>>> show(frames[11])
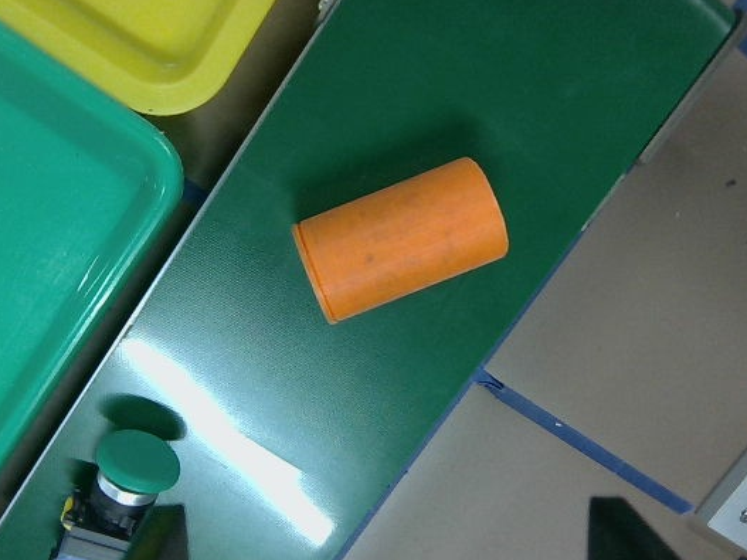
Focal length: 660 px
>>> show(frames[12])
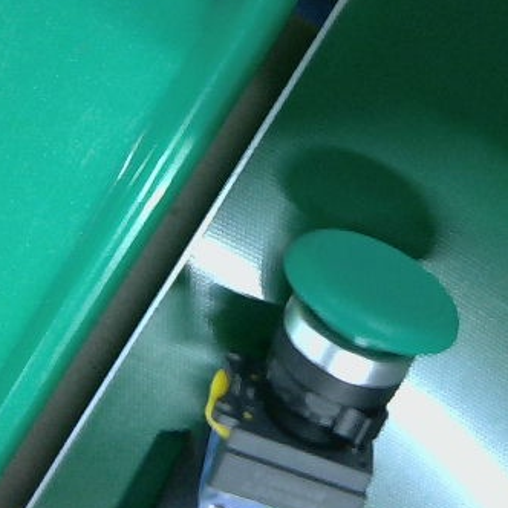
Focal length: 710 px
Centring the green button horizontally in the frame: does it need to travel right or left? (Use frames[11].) right
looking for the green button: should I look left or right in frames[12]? right
